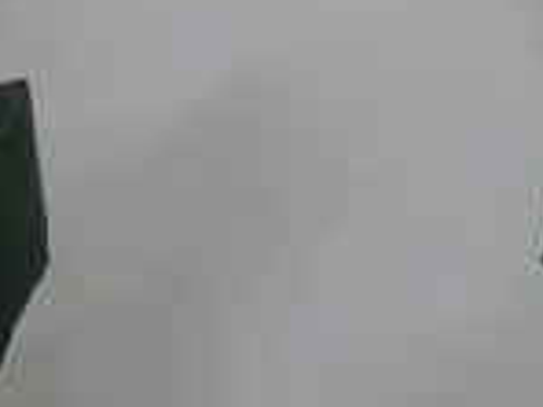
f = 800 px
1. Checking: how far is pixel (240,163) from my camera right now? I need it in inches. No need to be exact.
The camera is 7 in from pixel (240,163).
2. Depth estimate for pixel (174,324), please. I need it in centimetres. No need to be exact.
Approximately 16 cm.
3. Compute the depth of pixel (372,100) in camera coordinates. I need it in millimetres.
Maybe 196 mm.
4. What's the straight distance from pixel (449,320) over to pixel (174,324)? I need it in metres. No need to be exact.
Straight line: 0.06 m.
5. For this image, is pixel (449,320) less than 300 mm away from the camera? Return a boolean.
true
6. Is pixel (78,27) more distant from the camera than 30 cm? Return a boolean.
false
